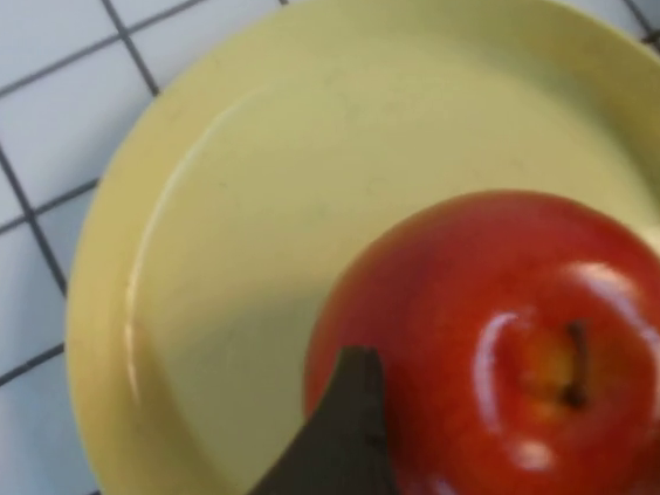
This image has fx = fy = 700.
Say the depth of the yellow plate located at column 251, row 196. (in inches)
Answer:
8.3 inches
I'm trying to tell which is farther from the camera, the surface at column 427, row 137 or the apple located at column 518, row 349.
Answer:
The surface at column 427, row 137
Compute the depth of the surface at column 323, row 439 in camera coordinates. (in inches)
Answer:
3.4 inches
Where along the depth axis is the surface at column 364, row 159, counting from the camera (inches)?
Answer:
8.4 inches
